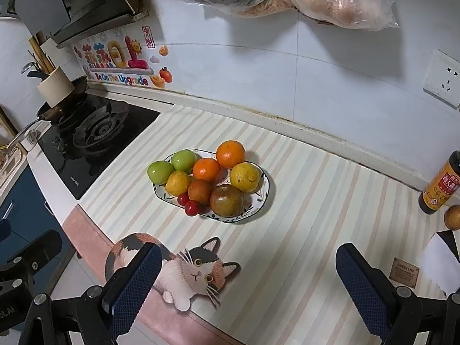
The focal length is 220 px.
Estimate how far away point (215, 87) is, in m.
0.59
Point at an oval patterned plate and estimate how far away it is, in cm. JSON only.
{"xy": [254, 202], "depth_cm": 46.1}
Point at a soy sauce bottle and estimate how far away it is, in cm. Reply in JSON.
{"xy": [433, 193], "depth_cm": 37.7}
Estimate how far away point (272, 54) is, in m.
0.42
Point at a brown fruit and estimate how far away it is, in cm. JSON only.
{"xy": [226, 200], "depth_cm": 41.1}
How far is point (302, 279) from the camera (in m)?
0.37
